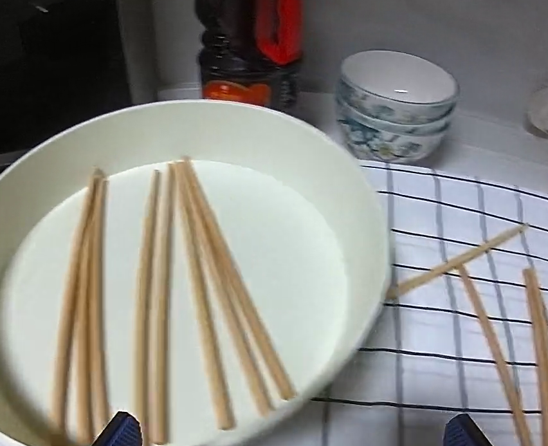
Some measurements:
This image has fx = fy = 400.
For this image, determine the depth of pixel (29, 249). 27.7 cm
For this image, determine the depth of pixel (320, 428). 20.6 cm
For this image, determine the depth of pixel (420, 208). 34.2 cm
